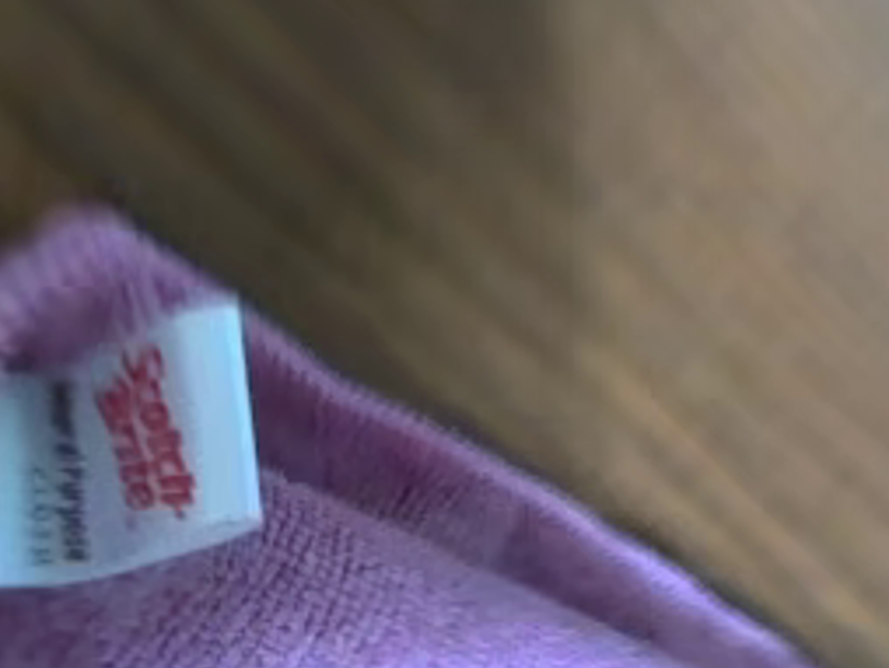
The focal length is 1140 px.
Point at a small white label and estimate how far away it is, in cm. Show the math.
Pixel: (113, 491)
Edges: (80, 362), (138, 564)
Span in the image = √((138 - 80)² + (564 - 362)²) = 210 px
Actual span ≈ 2.4 cm
Depth = focal length · actual span / span in the image = 1140 · 2.4 / 210 = 13.0 cm
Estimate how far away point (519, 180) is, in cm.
17.4
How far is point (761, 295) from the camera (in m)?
0.212
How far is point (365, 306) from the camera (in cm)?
16.0
